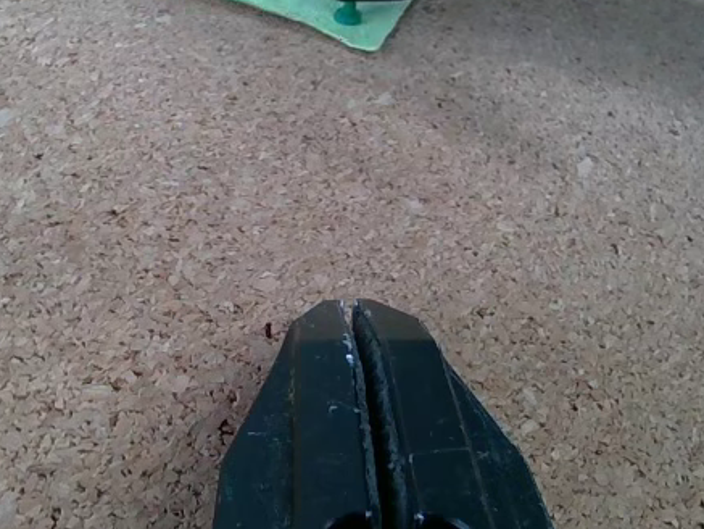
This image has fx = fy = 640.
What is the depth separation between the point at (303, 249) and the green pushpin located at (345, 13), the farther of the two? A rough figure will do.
5 cm
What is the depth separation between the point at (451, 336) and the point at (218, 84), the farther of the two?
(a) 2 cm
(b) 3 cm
b
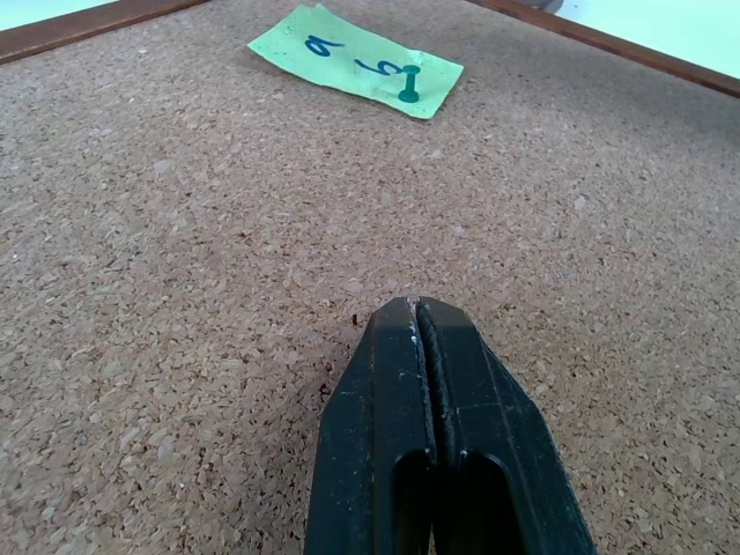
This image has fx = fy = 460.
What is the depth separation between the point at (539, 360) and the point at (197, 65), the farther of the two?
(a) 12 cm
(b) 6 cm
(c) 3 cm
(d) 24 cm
b
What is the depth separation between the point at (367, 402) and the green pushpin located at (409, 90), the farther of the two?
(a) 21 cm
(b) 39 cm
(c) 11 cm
c
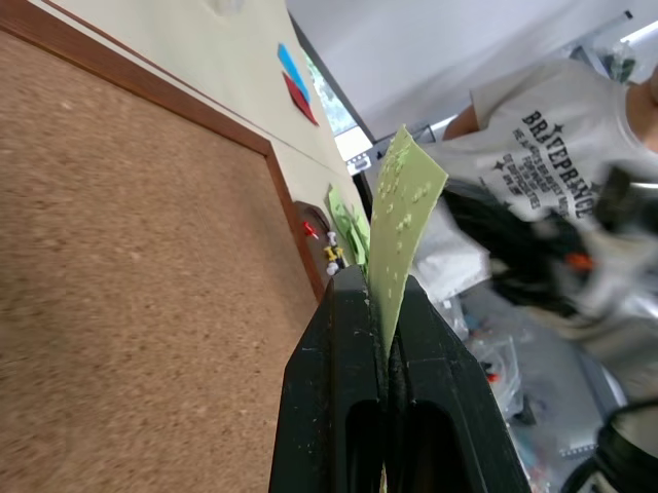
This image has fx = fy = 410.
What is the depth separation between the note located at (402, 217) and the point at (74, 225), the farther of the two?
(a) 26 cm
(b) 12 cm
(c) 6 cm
c
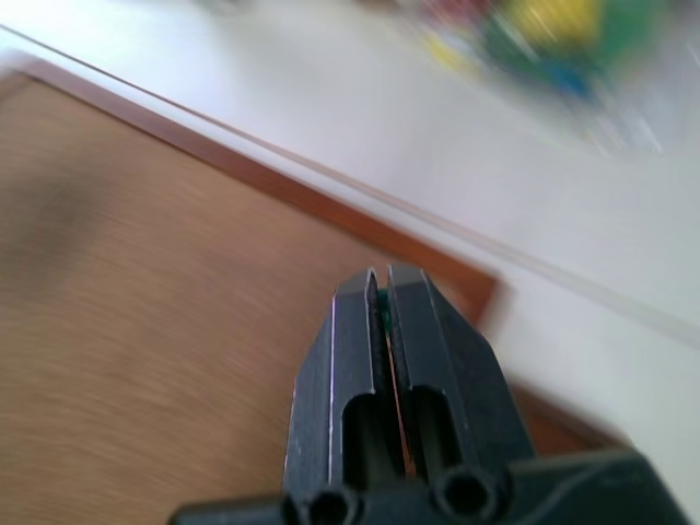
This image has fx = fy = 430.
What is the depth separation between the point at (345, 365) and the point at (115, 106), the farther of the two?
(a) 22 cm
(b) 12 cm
a
